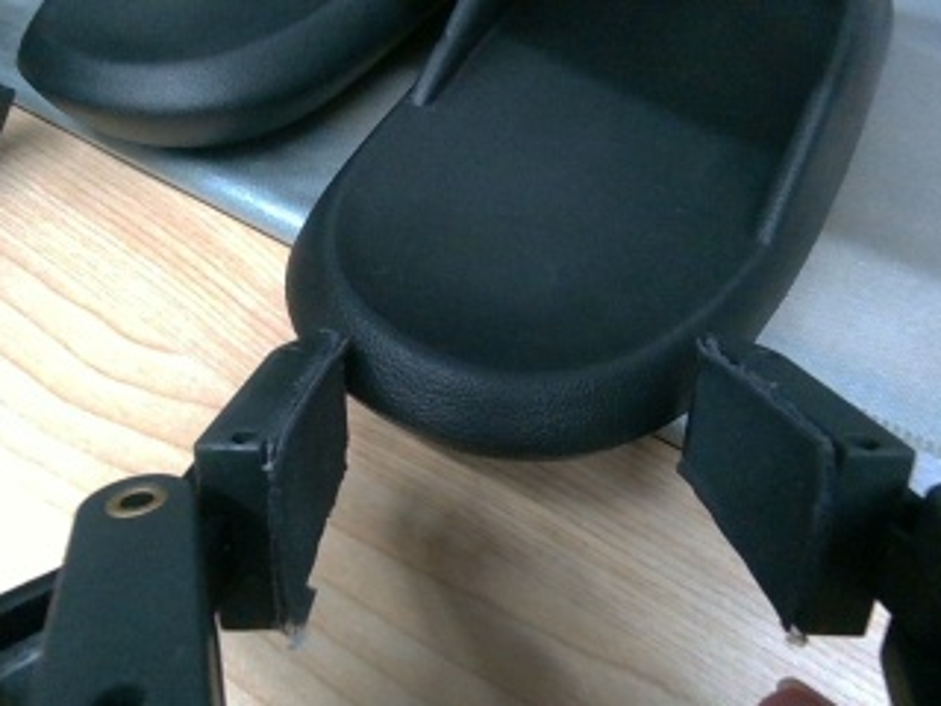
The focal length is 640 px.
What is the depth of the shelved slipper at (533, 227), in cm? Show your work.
Actual size ≈ 9.7 cm
Edges: (304, 227), (818, 227)
Apparent size = 818 - 304 = 514 px
Depth = focal length × actual size / apparent size = 640 × 9.7 / 514 = 12.1 cm
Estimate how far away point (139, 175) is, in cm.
17.9
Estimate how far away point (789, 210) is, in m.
0.110
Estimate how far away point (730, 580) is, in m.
0.119
